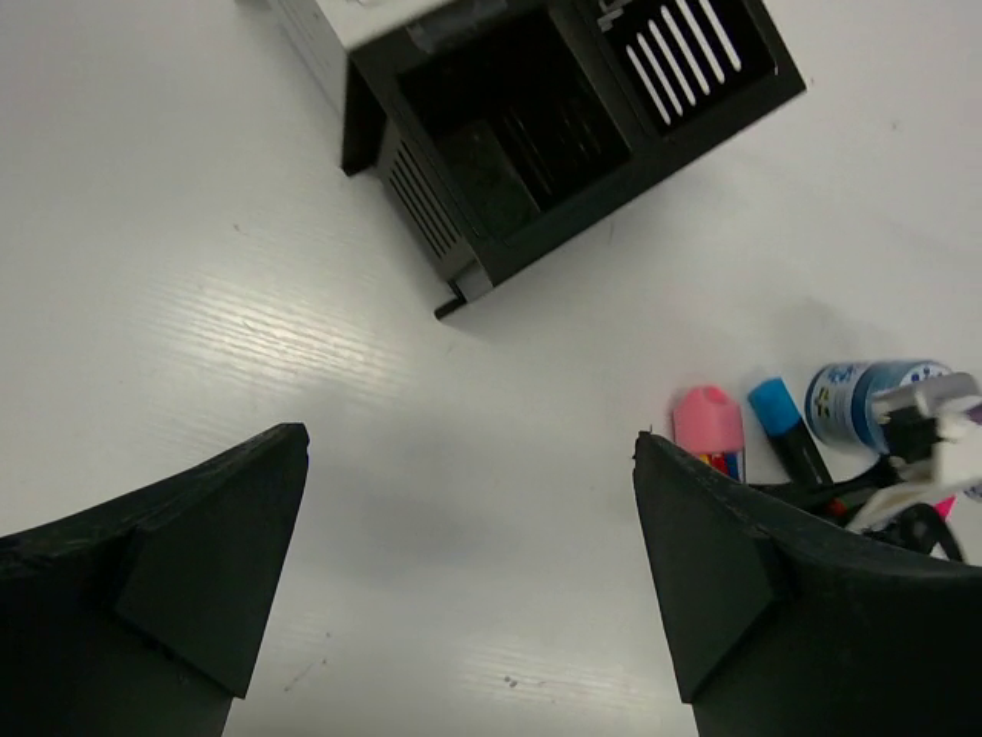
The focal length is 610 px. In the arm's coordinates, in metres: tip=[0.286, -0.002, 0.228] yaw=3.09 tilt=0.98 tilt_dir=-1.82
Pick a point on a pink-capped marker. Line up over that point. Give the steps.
Pink-capped marker: pixel (708, 421)
Going straight down, the gripper lands at: (378, 425)
Offset right in the image ≈ 0.202 m
Offset up in the image ≈ 0.003 m
Image right, in the arm's axes = (cos(yaw), sin(yaw)) = (cos(3.09), sin(3.09)) = (-0.999, 0.052)
Image up, in the arm's axes = (-sin(yaw), cos(yaw)) = (-0.052, -0.999)
Move = offset right * image right + offset up * image up = 0.202 * (-0.999, 0.052) + 0.003 * (-0.052, -0.999) = (-0.202, 0.008) m
Goal = tip + move = (0.286, -0.002) + (-0.202, 0.008) = (0.084, 0.006) m
Distance to move = sqrt((-0.202)^2 + 0.008^2) = 0.202 m
Lined up already (within 0.02 m)? 0.202 >= 0.02, so no
